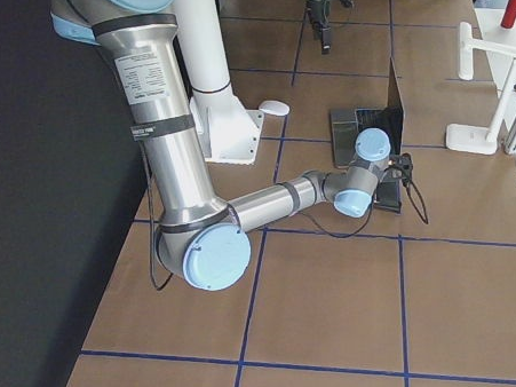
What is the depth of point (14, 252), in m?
0.903
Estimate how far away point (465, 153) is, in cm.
144.0
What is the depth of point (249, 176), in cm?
137.7
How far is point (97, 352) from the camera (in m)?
1.037
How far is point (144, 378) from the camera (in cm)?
100.3
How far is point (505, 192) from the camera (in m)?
1.341
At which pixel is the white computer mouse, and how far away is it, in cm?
(277, 108), 154.7 cm
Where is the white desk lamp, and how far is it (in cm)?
(461, 139), 145.1 cm
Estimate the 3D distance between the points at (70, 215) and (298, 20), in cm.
139.6
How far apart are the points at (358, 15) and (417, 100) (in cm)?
65.2
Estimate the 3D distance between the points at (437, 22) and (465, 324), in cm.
151.9
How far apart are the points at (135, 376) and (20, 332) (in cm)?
27.0
